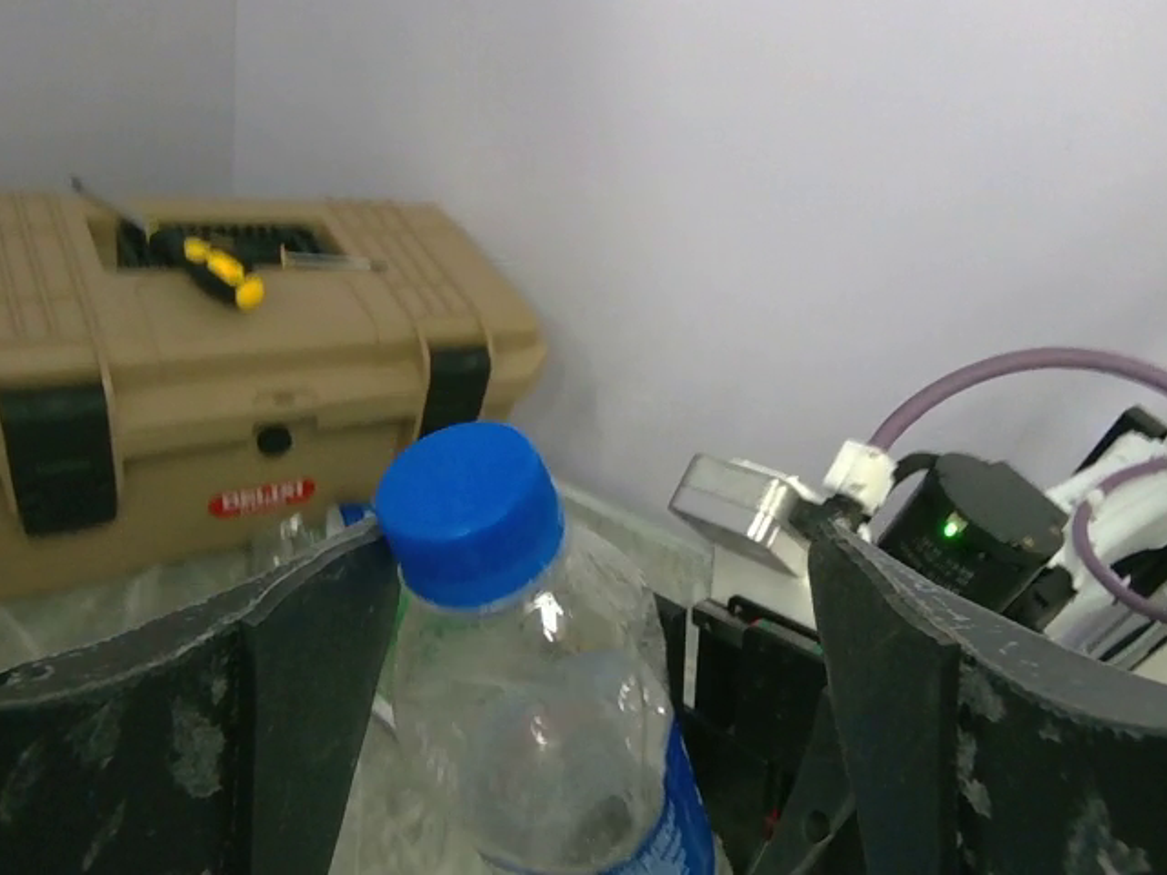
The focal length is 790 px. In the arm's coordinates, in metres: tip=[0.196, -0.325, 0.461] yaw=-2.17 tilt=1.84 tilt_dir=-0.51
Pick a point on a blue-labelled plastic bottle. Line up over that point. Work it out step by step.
Blue-labelled plastic bottle: pixel (538, 733)
Spot straight below the gripper: (595, 557)
Error right in the picture ≈ -0.003 m
Error up in the picture ≈ -0.021 m
Picture right, in the arm's axes = (cos(yaw), sin(yaw)) = (cos(-2.17), sin(-2.17)) = (-0.564, -0.826)
Picture up, in the arm's axes = (-sin(yaw), cos(yaw)) = (0.826, -0.564)
Move = error right * picture right + error up * picture up = -0.003 * (-0.564, -0.826) + (-0.021) * (0.826, -0.564) = (-0.016, 0.014) m
New position = tip + move = (0.196, -0.325) + (-0.016, 0.014) = (0.180, -0.311) m
Distance to move = sqrt((-0.016)^2 + 0.014^2) = 0.021 m
Lined up already (within 0.02 m)? 0.021 >= 0.02, so no
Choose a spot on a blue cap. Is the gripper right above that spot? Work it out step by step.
Blue cap: pixel (469, 509)
Spot straight below the gripper: (595, 557)
Error right in the picture ≈ -0.025 m
Error up in the picture ≈ -0.015 m (measured in the arm's xy plane; from this camera angle, the point appears above the landing spot)
Picture right, in the arm's axes = (cos(yaw), sin(yaw)) = (cos(-2.17), sin(-2.17)) = (-0.564, -0.826)
Picture up, in the arm's axes = (-sin(yaw), cos(yaw)) = (0.826, -0.564)
Move = error right * picture right + error up * picture up = -0.025 * (-0.564, -0.826) + (-0.015) * (0.826, -0.564) = (0.002, 0.029) m
New position = tip + move = (0.196, -0.325) + (0.002, 0.029) = (0.198, -0.296) m
Distance to move = sqrt(0.002^2 + 0.029^2) = 0.029 m
Lined up (within 0.02 m)? 0.029 >= 0.02, so no
